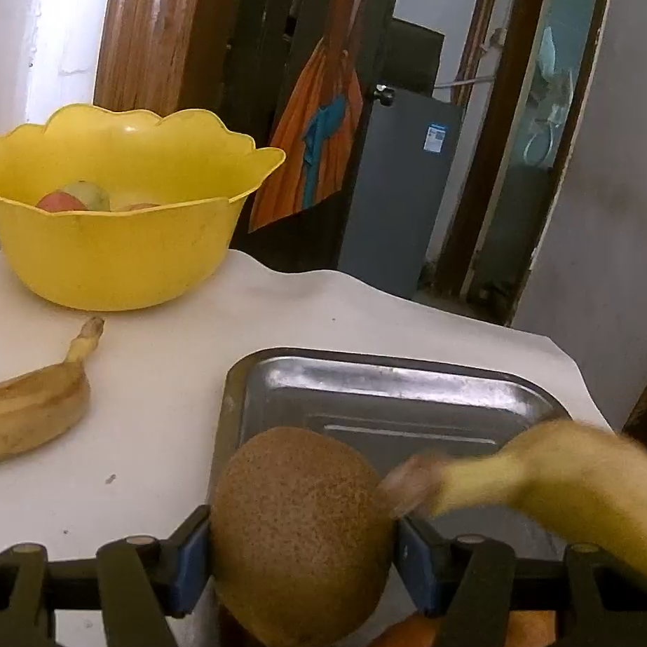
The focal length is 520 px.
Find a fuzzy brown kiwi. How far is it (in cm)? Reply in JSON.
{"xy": [301, 536], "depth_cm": 11.2}
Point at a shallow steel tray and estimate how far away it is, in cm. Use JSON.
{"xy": [391, 388], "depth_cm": 29.7}
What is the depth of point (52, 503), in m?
0.189
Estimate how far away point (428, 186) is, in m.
1.703
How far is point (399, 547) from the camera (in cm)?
12.3
